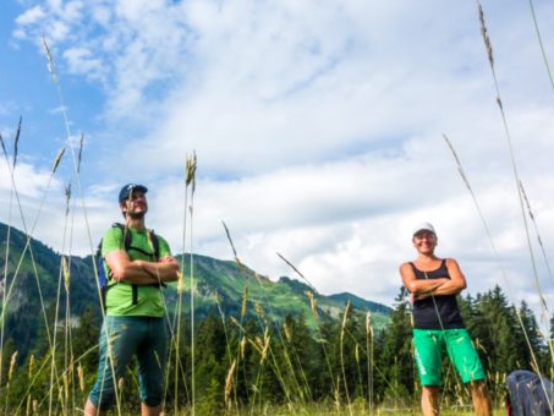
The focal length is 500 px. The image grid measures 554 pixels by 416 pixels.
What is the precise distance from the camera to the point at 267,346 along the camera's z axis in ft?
8.52

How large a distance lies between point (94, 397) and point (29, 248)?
1472 millimetres

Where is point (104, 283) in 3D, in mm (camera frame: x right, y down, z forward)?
(-1314, 576, 3660)

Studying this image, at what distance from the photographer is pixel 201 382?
106 feet

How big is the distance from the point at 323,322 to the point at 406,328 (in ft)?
127

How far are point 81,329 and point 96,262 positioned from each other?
1591 inches

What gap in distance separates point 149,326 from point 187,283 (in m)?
1.24

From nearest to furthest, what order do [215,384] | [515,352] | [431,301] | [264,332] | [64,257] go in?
[64,257] → [264,332] → [431,301] → [215,384] → [515,352]

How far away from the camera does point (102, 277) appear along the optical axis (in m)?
3.70

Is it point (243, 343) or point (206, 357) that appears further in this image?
point (206, 357)

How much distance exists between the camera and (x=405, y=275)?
5.29 m

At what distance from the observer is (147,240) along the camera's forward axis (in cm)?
398

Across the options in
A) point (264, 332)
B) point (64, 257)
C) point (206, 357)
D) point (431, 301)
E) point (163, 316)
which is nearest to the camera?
point (64, 257)

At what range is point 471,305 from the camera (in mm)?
52156

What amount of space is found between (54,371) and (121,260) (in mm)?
1257

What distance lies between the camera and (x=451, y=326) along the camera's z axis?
4.96m

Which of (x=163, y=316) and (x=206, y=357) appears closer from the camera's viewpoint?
(x=163, y=316)

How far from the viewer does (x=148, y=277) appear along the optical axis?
3516 mm

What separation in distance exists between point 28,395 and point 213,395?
28780 millimetres

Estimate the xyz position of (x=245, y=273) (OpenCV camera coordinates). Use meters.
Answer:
(-0.18, 0.36, 2.72)

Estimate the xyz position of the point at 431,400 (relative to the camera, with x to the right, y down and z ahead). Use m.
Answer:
(1.36, 1.74, 4.74)

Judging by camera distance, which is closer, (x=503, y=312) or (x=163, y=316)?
(x=163, y=316)

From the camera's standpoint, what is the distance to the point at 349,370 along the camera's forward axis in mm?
43437
